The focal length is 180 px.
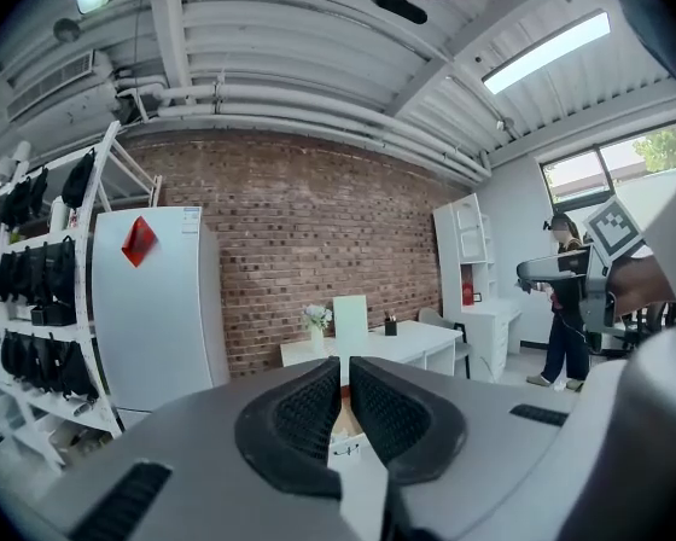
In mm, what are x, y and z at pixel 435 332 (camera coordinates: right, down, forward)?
(737, 471, 1249)

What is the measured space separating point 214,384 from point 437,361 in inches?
56.36

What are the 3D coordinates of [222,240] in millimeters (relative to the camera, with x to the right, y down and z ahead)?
(-799, -207, 1138)

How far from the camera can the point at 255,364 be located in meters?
1.165

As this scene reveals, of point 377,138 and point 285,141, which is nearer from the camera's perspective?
point 285,141

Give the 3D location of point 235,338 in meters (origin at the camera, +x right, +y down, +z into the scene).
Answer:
(-0.710, 0.475, 1.131)

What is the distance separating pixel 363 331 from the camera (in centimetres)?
133.1

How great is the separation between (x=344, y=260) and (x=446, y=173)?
2046mm

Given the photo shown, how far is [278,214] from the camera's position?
130.8cm

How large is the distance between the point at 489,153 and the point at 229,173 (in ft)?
11.361

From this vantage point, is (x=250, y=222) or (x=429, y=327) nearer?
(x=250, y=222)

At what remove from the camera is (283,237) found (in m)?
1.315

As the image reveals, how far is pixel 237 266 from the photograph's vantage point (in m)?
1.172

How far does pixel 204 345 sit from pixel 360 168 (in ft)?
5.964

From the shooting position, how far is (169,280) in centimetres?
53.6

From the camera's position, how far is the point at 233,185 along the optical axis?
1.180 m

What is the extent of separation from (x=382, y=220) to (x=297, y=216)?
80.6 centimetres

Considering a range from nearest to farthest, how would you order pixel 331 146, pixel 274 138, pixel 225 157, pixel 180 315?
pixel 180 315 < pixel 225 157 < pixel 274 138 < pixel 331 146

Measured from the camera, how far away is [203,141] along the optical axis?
1078 millimetres

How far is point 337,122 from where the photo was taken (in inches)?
50.12

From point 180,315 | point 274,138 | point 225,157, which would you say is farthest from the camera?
point 274,138

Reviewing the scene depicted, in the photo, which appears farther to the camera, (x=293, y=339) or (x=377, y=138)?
(x=377, y=138)

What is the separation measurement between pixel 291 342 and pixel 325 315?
0.454 meters
